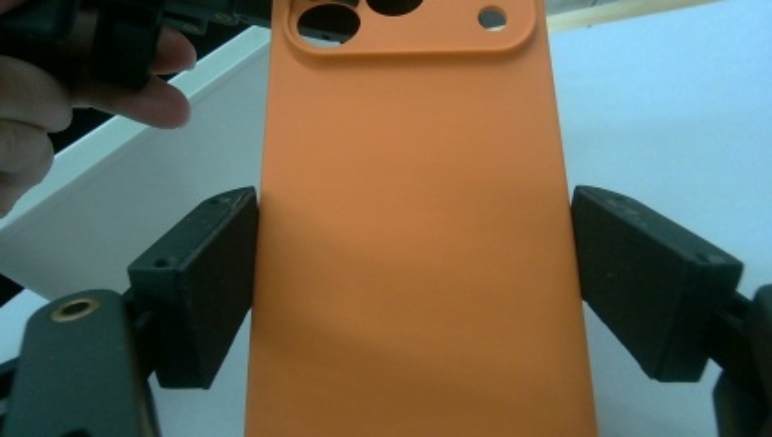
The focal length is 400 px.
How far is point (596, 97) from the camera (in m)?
0.239
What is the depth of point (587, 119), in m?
0.228
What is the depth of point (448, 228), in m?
0.093
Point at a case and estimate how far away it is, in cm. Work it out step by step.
Position in the image: (410, 226)
Opposite edges: (261, 218), (568, 218)
Span in pixels = 568 - 261 = 307 px
Actual span: about 7.3 cm
Depth = focal length * actual span / span in pixels = 400 * 7.3 / 307 = 9.5 cm
